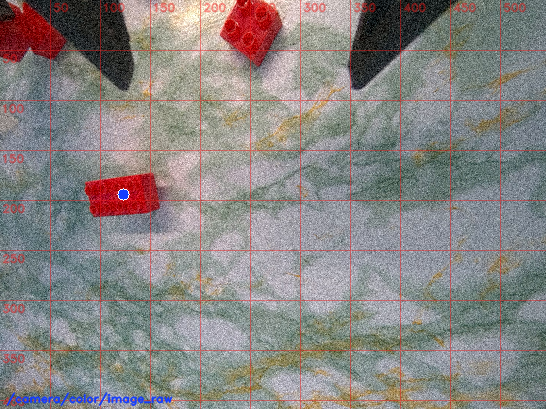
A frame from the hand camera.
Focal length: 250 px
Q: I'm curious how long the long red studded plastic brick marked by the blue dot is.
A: roughly 0.065m
